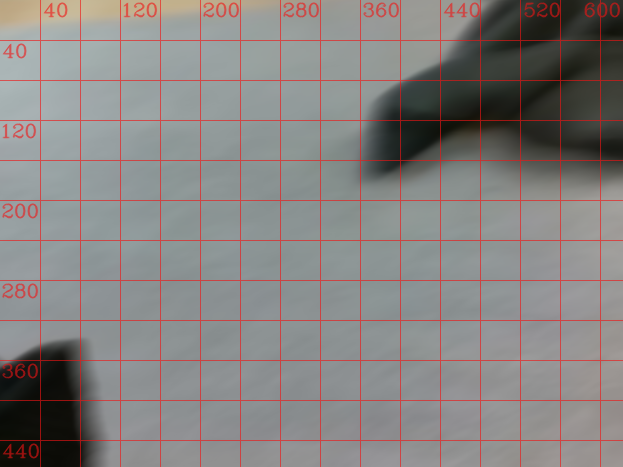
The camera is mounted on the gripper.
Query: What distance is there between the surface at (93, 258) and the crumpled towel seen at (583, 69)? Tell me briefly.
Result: Somewhere around 0.359 m.
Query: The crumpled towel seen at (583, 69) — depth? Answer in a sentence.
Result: It's about 0.483 m away.
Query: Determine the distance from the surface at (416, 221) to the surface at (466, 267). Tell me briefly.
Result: Close to 0.049 m.
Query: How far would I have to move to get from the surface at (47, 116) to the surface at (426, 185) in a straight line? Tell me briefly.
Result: Roughly 0.373 m in a straight line.
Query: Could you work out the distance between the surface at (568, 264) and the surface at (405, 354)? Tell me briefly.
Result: Somewhere around 0.104 m.
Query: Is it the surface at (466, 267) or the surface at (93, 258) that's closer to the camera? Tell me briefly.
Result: the surface at (466, 267)
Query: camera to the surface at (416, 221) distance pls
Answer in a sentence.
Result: It's 0.510 m away.
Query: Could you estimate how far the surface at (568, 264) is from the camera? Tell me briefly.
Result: Approximately 0.453 m.
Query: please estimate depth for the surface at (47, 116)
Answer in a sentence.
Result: I'd say 0.727 m.
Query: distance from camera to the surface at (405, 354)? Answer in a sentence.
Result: The depth is 0.460 m.
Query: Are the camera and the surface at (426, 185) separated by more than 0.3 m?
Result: Yes
